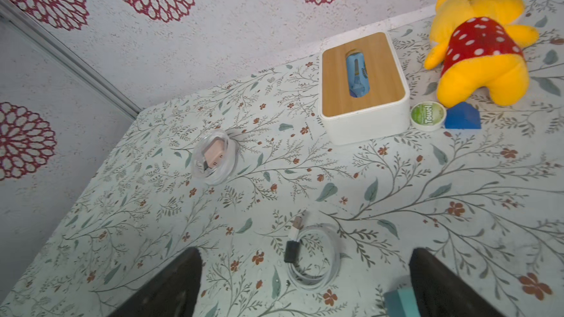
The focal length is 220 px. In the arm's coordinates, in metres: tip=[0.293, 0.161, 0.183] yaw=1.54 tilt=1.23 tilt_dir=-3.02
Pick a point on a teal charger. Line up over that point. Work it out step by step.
Teal charger: at (401, 310)
Where the gripper would land: (375, 310)
Offset right in the picture ≈ 0.026 m
Offset up in the picture ≈ -0.003 m
Picture right, in the arm's axes = (cos(yaw), sin(yaw)) = (cos(1.54), sin(1.54)) = (0.031, 1.000)
Picture up, in the arm's axes = (-sin(yaw), cos(yaw)) = (-1.000, 0.031)
Move = offset right × picture right + offset up × picture up = 0.026 × (0.031, 1.000) + (-0.003) × (-1.000, 0.031) = (0.004, 0.026) m
New position = tip + move = (0.293, 0.161) + (0.004, 0.026) = (0.297, 0.187) m
Distance to move = √(0.004² + 0.026²) = 0.026 m
Lined up before moving (within 0.02 m)? 0.026 ≥ 0.02, so no
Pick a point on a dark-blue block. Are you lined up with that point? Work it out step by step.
Dark-blue block: at (461, 117)
Where the gripper would land: (375, 310)
Offset right in the picture ≈ 0.153 m
Offset up in the picture ≈ 0.187 m
Picture right, in the arm's axes = (cos(yaw), sin(yaw)) = (cos(1.54), sin(1.54)) = (0.031, 1.000)
Picture up, in the arm's axes = (-sin(yaw), cos(yaw)) = (-1.000, 0.031)
Move = offset right × picture right + offset up × picture up = 0.153 × (0.031, 1.000) + 0.187 × (-1.000, 0.031) = (-0.182, 0.159) m
New position = tip + move = (0.293, 0.161) + (-0.182, 0.159) = (0.111, 0.320) m
Distance to move = √((-0.182)² + 0.159²) = 0.242 m
Lined up (within 0.02 m)? 0.242 ≥ 0.02, so no
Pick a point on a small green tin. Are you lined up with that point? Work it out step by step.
Small green tin: at (428, 116)
Where the gripper would land: (375, 310)
Offset right in the picture ≈ 0.118 m
Offset up in the picture ≈ 0.203 m
Picture right, in the arm's axes = (cos(yaw), sin(yaw)) = (cos(1.54), sin(1.54)) = (0.031, 1.000)
Picture up, in the arm's axes = (-sin(yaw), cos(yaw)) = (-1.000, 0.031)
Move = offset right × picture right + offset up × picture up = 0.118 × (0.031, 1.000) + 0.203 × (-1.000, 0.031) = (-0.199, 0.124) m
New position = tip + move = (0.293, 0.161) + (-0.199, 0.124) = (0.094, 0.285) m
Distance to move = √((-0.199)² + 0.124²) = 0.234 m
Lined up (within 0.02 m)? 0.234 ≥ 0.02, so no
